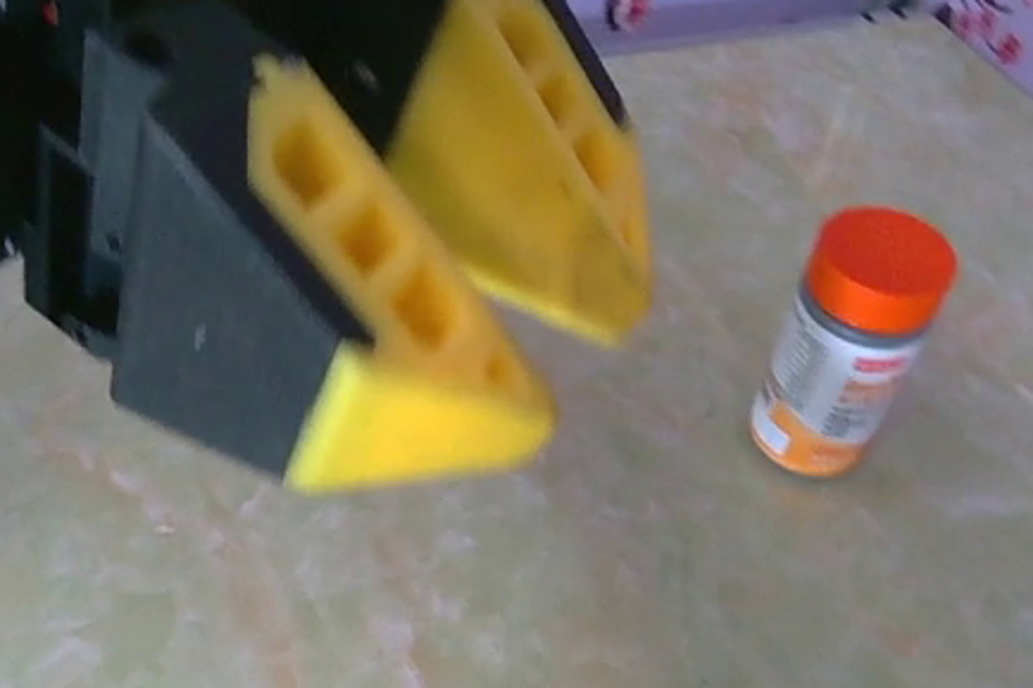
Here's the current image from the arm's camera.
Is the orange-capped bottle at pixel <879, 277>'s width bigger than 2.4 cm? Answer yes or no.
yes

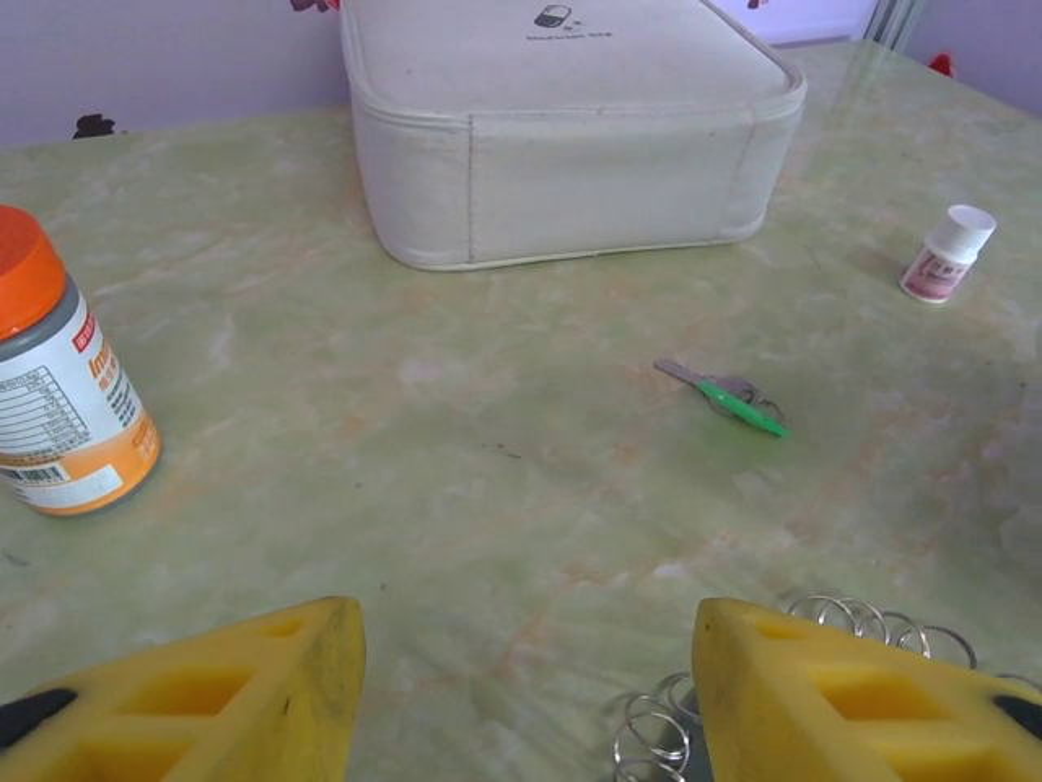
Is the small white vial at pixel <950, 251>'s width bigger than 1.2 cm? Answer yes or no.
yes

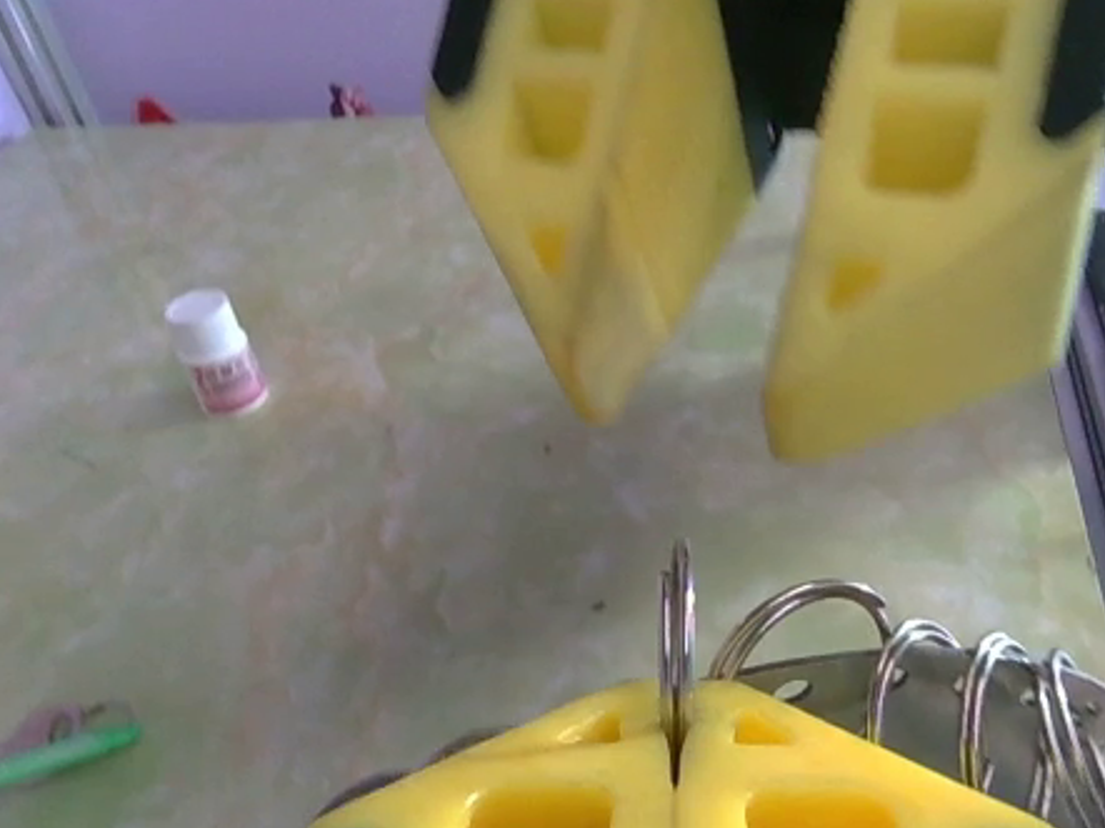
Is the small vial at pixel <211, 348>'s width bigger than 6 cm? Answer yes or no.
no

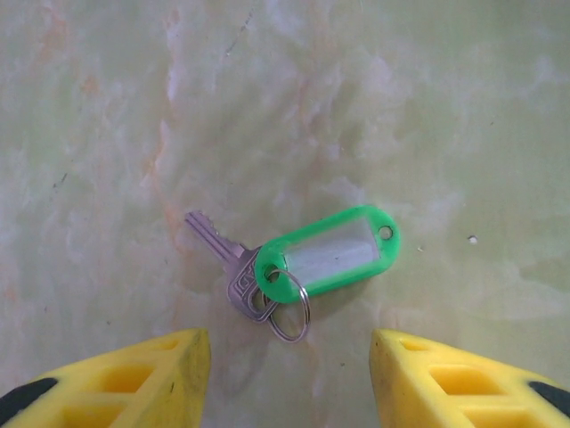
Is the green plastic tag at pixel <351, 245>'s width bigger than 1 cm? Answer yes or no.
yes

